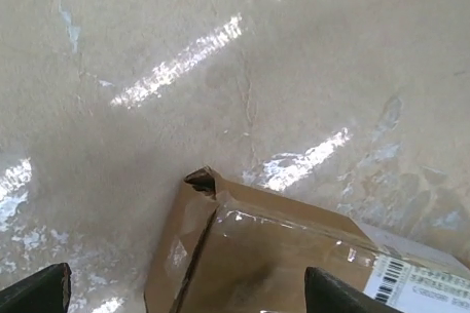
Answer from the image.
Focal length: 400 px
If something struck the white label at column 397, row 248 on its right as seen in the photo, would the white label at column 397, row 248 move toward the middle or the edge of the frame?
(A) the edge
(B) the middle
B

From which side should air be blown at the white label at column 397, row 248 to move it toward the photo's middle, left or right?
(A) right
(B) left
A

